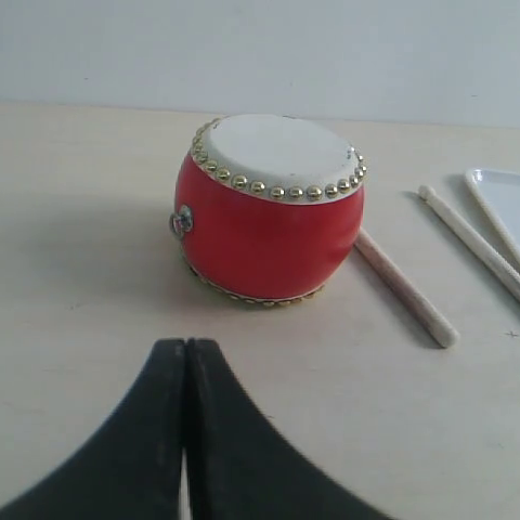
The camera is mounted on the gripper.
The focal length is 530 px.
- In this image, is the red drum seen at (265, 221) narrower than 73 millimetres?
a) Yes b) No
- b
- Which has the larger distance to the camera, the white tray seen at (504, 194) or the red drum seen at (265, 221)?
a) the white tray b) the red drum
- a
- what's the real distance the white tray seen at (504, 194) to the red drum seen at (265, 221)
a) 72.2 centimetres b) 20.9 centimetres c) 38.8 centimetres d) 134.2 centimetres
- c
